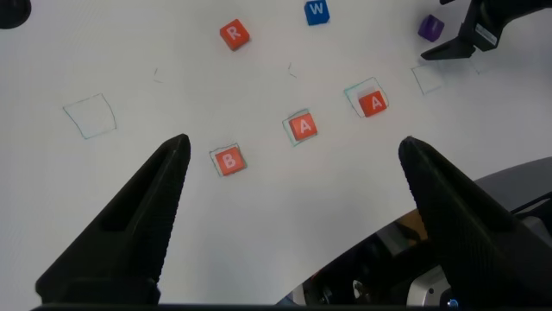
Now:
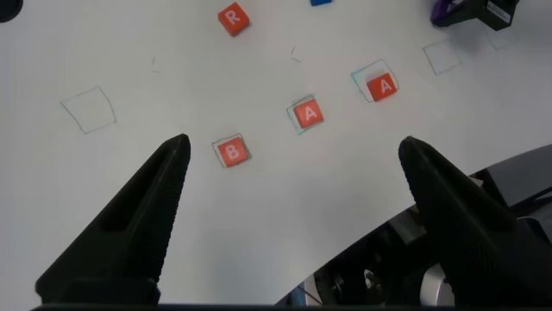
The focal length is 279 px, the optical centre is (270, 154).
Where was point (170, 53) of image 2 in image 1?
[172, 64]
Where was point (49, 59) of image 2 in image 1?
[53, 65]
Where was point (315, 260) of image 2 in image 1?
[306, 269]
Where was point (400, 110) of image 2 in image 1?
[390, 125]
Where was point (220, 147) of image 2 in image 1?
[217, 156]
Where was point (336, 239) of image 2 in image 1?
[327, 249]
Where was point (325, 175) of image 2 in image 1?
[318, 186]
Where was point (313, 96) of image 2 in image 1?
[308, 110]
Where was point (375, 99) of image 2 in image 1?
[366, 115]
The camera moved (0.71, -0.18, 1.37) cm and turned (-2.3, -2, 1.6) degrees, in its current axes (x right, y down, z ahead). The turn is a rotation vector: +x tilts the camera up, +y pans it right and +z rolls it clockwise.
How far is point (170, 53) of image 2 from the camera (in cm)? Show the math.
Match in image 1: (172, 64)
Lens distortion: small
With the camera's turn undone = (172, 64) rotated by (2.3, 2, -1.6) degrees = (179, 55)
Shift in x = 179 - 170 = 9 px, too small to triangulate
Depth ≈ 36.2 cm
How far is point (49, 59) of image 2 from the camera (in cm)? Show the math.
Match in image 1: (53, 65)
Lens distortion: small
With the camera's turn undone = (53, 65) rotated by (2.3, 2, -1.6) degrees = (63, 61)
Shift in x = 63 - 49 = 14 px
Pixels from centre = 63 - 270 = -207 px
Depth = (focal length × move right - pixels from centre × move ahead) / shift = (279 × 0.71 - (-207) × 1.37) / 14 = (198.09 - (-283.59)) / 14 = 481.68 / 14 = 34.4 cm
